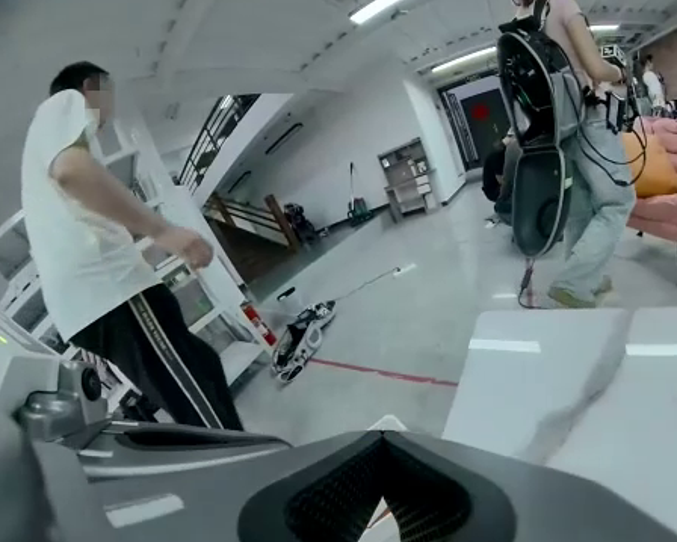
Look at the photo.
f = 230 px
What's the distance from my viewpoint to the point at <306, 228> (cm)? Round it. approx. 528 cm
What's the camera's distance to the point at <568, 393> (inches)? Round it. approx. 9 in
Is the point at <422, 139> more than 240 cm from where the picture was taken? yes
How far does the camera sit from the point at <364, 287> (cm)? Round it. approx. 212 cm
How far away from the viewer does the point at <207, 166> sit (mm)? approx. 5618 mm
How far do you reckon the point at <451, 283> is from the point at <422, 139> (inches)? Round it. approx. 125 in
